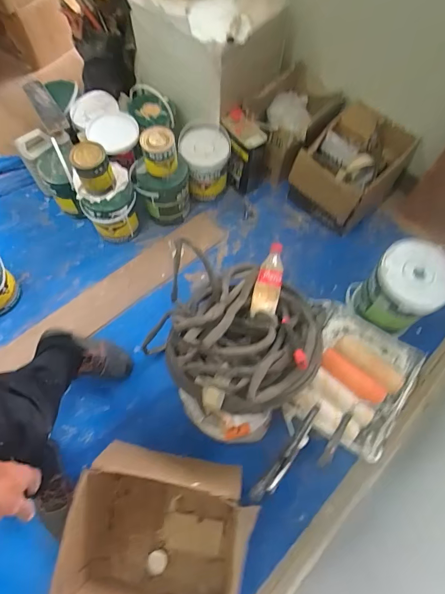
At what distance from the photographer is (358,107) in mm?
1375

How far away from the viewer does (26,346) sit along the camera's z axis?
3.943 feet

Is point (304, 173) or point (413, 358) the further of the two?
point (304, 173)

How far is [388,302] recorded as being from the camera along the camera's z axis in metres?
0.91

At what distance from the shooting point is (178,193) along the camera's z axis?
1.30m

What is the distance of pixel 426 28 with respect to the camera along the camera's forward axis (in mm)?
1169

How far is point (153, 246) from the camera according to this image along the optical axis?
4.557 feet

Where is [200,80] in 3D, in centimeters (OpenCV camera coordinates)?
(-7.1, -71.1, 123.9)

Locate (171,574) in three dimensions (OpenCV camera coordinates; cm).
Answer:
(-13.3, 72.6, 98.8)

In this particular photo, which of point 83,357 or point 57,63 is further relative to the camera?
point 57,63

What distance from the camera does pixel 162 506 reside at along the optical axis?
104.0cm

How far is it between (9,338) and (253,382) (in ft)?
2.92

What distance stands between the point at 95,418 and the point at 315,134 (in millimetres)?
1271

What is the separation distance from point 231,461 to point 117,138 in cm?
107.8

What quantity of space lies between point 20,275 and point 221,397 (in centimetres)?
88.5

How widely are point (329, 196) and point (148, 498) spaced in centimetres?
114.2

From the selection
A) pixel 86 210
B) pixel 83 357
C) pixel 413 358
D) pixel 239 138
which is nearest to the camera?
pixel 413 358

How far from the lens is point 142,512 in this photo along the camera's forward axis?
40.81 inches

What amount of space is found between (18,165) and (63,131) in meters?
0.32

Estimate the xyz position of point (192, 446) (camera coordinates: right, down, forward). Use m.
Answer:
(-0.089, 0.436, 1.098)

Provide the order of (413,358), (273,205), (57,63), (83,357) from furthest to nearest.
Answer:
(57,63) → (273,205) → (83,357) → (413,358)

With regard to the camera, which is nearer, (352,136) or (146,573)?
(146,573)

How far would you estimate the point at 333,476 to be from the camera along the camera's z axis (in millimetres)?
1069
